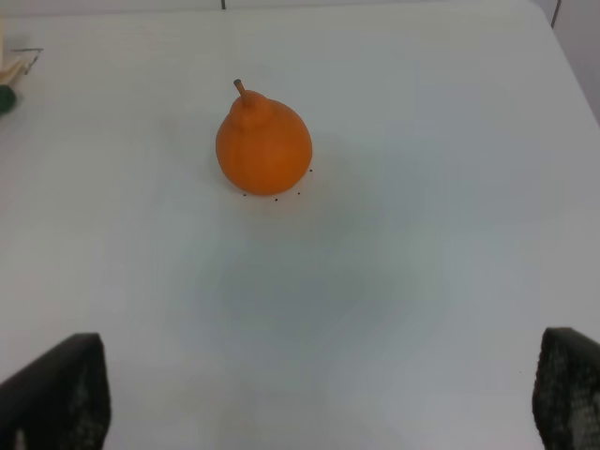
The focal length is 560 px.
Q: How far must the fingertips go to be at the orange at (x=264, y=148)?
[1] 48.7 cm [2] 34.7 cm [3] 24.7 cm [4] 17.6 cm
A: 2
